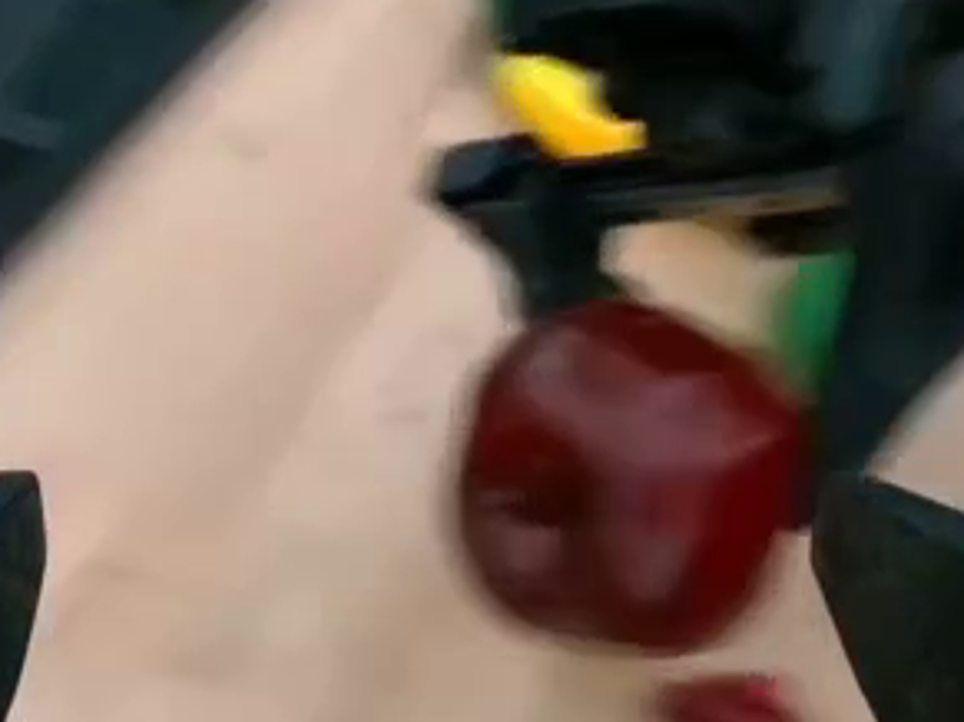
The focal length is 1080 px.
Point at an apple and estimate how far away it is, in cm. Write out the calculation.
Position in the image: (634, 471)
Opposite edges: (551, 630), (702, 328)
Size in the image = √((702 - 551)² + (630 - 328)²) = 338 px
True size ≈ 6.9 cm
Distance from the camera = focal length · true size / size in the image = 1080 · 6.9 / 338 = 22.0 cm
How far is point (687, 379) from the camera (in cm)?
20.8
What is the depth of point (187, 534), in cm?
44.8
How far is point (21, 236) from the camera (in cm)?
50.7
